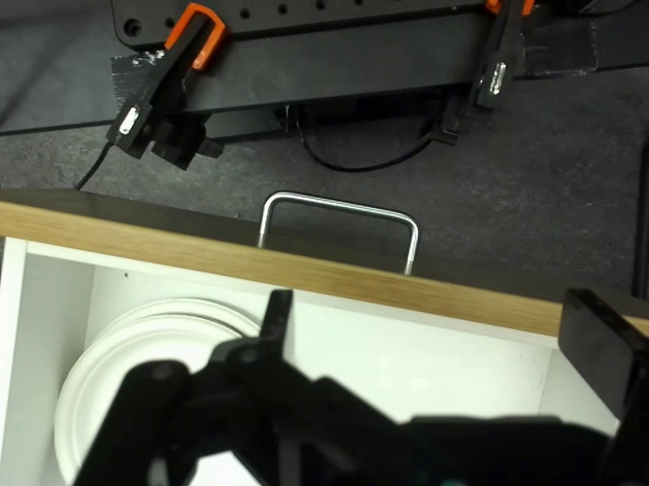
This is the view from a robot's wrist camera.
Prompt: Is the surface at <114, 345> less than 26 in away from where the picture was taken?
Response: yes

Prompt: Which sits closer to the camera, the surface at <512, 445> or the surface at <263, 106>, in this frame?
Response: the surface at <512, 445>

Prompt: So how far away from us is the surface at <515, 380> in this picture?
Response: 15.2 in

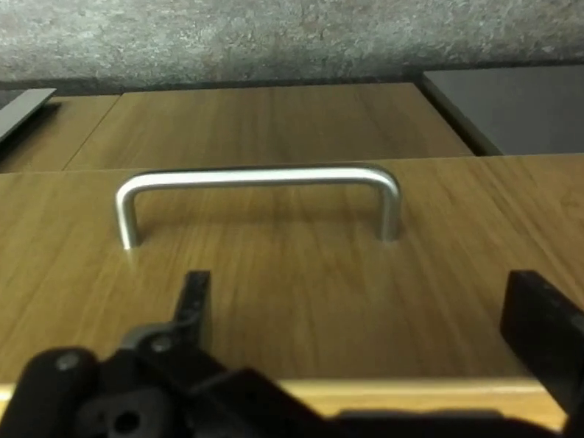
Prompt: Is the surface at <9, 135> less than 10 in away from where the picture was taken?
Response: no

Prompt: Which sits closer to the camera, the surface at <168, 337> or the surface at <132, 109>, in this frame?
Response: the surface at <168, 337>

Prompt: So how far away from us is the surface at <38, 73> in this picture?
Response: 35.9 in

